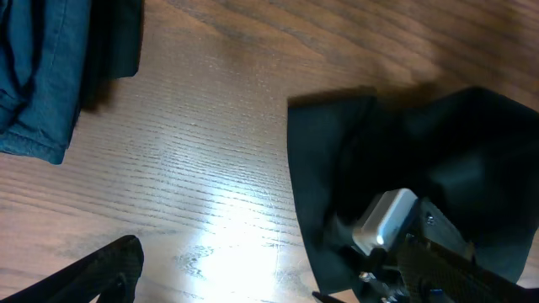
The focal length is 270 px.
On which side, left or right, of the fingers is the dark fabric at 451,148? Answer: right
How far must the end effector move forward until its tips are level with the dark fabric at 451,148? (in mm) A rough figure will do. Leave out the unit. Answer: 143
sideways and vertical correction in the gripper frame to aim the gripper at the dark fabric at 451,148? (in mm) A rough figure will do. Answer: 158 right, then 29 down
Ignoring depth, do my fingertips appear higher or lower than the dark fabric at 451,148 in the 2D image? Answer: lower
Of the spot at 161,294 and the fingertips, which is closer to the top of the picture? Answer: the fingertips
